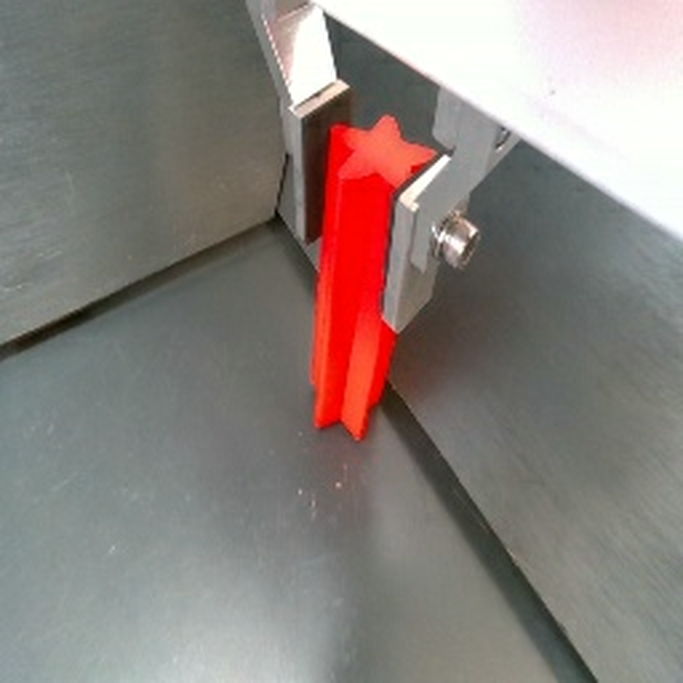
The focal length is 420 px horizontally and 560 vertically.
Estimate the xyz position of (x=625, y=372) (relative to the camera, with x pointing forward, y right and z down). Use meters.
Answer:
(0.150, 0.106, 0.008)

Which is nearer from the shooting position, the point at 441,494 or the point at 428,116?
the point at 441,494

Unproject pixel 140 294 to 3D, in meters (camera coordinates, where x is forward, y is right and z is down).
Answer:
(0.237, -0.110, -0.021)

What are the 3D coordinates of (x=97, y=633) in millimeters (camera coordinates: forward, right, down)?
(154, -88, 81)

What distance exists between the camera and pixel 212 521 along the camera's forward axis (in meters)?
0.18

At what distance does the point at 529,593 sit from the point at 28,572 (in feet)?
0.65

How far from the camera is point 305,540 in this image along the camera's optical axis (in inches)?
6.86

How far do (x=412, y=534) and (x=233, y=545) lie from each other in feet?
0.25

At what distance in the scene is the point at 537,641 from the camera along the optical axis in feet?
0.52

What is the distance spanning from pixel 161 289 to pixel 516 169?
191 mm

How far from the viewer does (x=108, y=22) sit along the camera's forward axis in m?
0.22

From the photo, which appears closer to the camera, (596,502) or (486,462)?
(596,502)

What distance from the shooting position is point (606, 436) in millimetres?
151

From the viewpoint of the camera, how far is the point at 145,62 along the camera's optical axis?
22.5 centimetres

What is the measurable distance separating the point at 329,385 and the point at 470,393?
6.2cm

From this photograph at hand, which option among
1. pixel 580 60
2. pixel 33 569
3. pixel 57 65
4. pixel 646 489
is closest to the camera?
pixel 580 60

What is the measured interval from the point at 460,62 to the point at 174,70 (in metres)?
0.21

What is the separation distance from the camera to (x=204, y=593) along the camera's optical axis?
0.16m

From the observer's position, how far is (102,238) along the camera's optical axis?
0.22 meters

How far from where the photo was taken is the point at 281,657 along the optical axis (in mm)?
153

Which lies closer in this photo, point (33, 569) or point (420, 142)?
point (33, 569)

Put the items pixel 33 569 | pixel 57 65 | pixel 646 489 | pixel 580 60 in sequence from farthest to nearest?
pixel 57 65 → pixel 33 569 → pixel 646 489 → pixel 580 60

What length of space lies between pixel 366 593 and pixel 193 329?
13.5 cm
